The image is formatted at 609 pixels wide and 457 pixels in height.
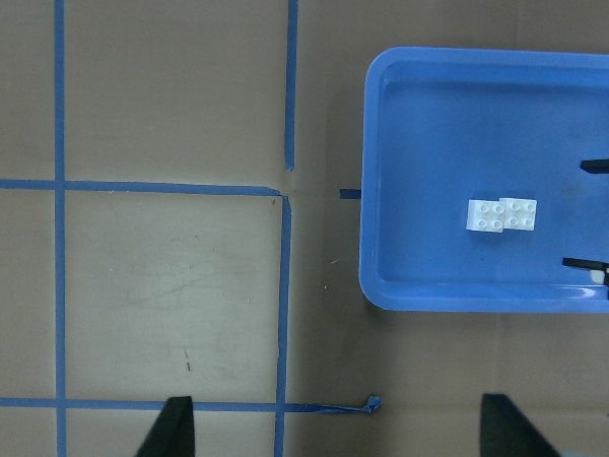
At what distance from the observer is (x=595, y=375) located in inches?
20.96

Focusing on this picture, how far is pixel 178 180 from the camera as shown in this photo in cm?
50.2

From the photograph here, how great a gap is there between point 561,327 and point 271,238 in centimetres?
34.0

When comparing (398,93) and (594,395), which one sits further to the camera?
(594,395)

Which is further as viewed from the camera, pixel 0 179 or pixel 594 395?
pixel 594 395

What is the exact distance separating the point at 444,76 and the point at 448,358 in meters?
0.31

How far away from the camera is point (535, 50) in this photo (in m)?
0.50

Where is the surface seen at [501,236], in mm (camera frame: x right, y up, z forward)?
(216, -8, 516)

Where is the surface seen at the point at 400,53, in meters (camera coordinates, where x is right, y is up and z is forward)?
(0.095, 0.174, 0.468)

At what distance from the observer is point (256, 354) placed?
519mm

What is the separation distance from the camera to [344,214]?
51.0cm

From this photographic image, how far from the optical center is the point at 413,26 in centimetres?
49.7

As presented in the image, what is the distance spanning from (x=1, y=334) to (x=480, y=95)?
0.58 m

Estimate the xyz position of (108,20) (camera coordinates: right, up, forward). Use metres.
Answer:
(-0.203, 0.215, 0.487)

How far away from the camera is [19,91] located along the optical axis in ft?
1.61

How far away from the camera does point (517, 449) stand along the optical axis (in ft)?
0.39

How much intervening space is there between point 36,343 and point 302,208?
1.069 feet

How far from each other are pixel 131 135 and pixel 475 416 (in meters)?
0.49

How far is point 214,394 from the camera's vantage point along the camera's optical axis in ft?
1.71

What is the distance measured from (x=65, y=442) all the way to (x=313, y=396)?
0.918 feet
